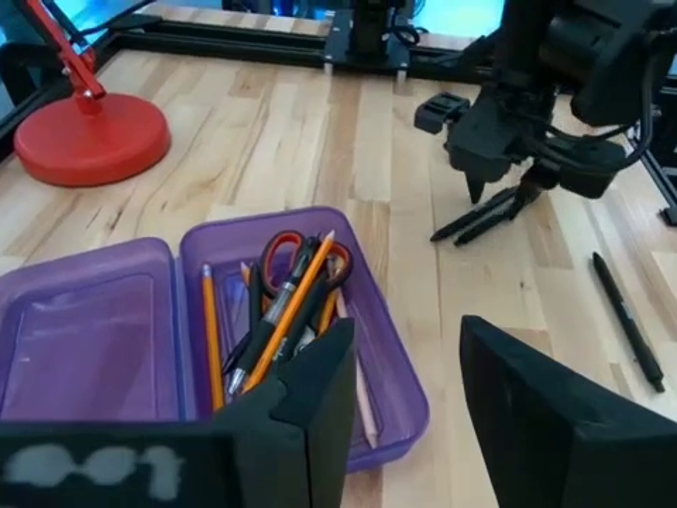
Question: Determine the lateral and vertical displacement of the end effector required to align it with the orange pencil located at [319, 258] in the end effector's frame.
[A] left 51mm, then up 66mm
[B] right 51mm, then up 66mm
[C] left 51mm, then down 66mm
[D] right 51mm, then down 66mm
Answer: [C]

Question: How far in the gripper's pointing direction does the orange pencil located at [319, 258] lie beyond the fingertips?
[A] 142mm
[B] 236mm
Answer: [B]

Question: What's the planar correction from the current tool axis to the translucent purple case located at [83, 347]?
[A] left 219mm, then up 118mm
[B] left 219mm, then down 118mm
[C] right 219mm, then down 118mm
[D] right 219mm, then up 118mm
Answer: [B]

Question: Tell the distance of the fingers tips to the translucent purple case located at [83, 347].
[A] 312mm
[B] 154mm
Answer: [A]

